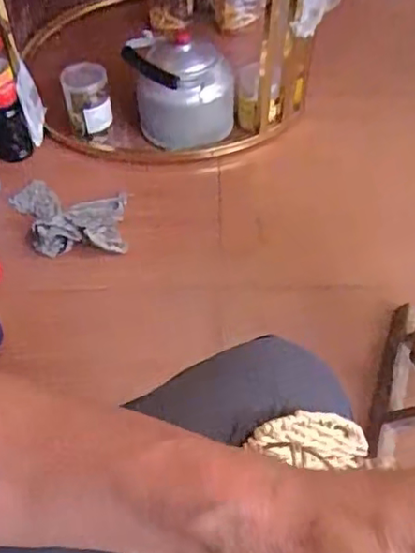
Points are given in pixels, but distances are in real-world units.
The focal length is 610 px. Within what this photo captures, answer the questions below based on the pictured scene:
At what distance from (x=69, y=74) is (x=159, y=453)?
1149 millimetres

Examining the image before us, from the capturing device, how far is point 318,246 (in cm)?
115.5

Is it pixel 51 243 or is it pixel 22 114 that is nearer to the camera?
pixel 51 243

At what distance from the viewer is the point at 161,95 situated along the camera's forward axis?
1.213 meters

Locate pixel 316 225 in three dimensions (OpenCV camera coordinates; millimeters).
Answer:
(203, -93, 1178)

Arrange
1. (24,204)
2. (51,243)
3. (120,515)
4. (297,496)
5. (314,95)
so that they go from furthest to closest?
1. (314,95)
2. (24,204)
3. (51,243)
4. (120,515)
5. (297,496)

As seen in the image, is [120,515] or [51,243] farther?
[51,243]

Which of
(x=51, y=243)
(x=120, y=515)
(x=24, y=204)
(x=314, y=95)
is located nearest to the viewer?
(x=120, y=515)

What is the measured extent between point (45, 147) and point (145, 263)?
1.256 ft

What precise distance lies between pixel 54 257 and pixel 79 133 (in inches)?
14.13

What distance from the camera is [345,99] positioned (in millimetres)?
1362

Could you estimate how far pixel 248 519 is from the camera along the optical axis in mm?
212

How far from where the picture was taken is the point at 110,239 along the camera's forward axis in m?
1.149

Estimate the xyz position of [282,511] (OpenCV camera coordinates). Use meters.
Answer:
(0.027, 0.085, 0.214)

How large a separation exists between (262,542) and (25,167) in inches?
49.18

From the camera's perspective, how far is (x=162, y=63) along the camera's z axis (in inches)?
47.91

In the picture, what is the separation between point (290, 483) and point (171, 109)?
1105 mm

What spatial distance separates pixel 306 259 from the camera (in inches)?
45.12

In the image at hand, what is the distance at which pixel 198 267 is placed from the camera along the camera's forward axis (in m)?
1.156

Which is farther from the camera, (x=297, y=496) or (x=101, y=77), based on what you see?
(x=101, y=77)

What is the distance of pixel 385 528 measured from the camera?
0.197m

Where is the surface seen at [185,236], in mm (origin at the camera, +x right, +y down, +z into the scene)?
(-46, -74, 1177)

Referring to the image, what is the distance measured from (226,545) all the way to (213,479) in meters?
0.024
